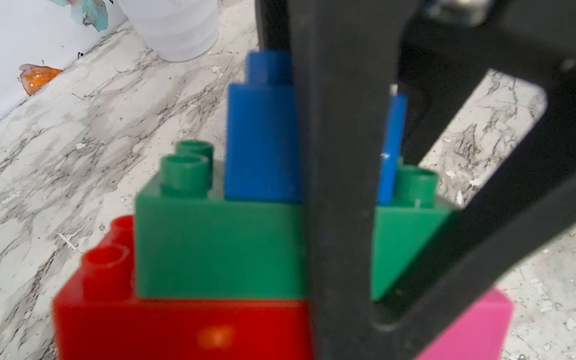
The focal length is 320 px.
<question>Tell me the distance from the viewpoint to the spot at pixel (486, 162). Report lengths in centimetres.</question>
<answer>Its depth is about 29.8 centimetres.</answer>
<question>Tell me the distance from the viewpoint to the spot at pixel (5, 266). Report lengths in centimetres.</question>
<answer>Its depth is about 28.3 centimetres.</answer>
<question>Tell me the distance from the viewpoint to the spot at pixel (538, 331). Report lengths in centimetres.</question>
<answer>Its depth is about 22.8 centimetres.</answer>
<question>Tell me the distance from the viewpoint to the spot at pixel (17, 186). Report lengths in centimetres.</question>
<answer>Its depth is about 33.2 centimetres.</answer>
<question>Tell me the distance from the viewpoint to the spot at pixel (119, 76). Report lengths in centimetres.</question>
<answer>Its depth is about 41.5 centimetres.</answer>
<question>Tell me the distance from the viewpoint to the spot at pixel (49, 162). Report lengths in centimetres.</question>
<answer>Its depth is about 34.5 centimetres.</answer>
